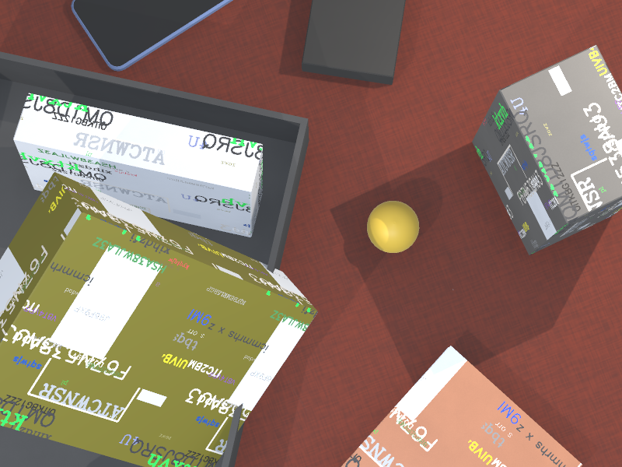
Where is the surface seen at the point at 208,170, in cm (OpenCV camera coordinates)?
(-7.2, -4.5, 95.3)

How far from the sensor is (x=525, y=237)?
3.377 feet

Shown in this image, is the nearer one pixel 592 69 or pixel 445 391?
pixel 592 69

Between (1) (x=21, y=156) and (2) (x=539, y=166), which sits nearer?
(2) (x=539, y=166)

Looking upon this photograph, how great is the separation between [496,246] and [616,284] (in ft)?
0.32

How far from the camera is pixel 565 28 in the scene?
1072 millimetres

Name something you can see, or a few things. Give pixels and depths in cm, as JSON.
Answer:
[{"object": "box", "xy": [556, 149], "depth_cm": 89.2}]

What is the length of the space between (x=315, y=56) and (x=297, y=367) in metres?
0.24

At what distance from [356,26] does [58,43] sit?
0.777 ft

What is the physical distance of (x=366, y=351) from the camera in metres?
1.03

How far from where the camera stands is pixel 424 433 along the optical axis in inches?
39.65

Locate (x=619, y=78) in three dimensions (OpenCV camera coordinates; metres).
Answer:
(0.243, -0.122, 1.066)

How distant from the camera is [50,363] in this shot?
2.832ft

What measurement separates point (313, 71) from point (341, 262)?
152mm

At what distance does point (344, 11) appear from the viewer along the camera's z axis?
104.9 centimetres

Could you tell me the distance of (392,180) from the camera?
41.52 inches

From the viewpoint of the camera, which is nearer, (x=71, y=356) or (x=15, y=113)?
(x=71, y=356)

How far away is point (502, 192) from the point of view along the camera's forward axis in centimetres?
103.4
